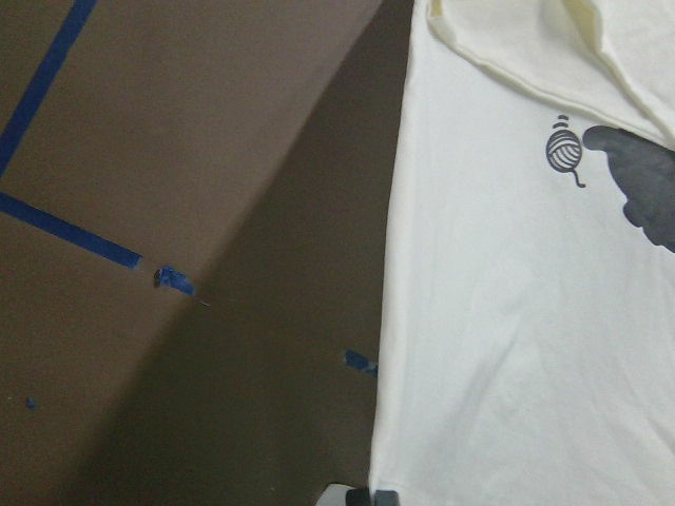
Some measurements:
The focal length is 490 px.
sensor-to-point column 49, row 27 distance	276 mm
measured depth of point column 73, row 180	285 mm
point column 40, row 175 → point column 73, row 180 length	17 mm
point column 276, row 358 camera range	319 mm
true distance point column 50, row 91 to point column 49, row 27	35 mm
front-most of point column 271, row 451, point column 50, row 91	point column 50, row 91
depth to point column 40, row 175	280 mm
lens-to-point column 210, row 164 distance	303 mm
